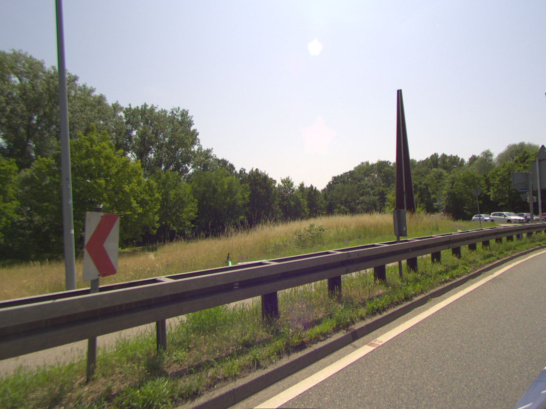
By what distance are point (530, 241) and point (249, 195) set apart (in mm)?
63206

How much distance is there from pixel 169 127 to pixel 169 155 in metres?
5.90

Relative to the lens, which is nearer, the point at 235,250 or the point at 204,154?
the point at 235,250

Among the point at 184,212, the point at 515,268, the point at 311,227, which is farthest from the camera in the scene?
the point at 184,212

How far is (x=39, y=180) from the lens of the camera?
39.6 m

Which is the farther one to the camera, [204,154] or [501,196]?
[204,154]

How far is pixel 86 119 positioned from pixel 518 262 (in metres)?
67.7

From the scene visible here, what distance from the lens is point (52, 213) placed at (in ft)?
121

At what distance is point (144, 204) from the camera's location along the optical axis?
4161 centimetres

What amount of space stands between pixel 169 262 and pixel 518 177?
3768cm

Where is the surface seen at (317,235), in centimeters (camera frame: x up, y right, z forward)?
(-135, 202, 1535)

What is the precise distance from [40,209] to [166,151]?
122 feet

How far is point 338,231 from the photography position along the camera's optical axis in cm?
1608

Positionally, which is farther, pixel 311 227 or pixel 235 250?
pixel 311 227

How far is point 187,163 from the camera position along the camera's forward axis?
245ft

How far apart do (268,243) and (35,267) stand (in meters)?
29.0

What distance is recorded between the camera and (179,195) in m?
52.4

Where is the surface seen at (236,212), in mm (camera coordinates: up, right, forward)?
(-1474, -6818, 64977)

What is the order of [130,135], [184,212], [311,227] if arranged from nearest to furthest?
1. [311,227]
2. [184,212]
3. [130,135]

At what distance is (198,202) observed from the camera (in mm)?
63848

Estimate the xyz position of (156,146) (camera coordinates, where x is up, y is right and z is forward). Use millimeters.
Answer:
(13227, -27332, 80627)

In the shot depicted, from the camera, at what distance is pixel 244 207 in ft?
254

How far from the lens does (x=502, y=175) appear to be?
6143cm
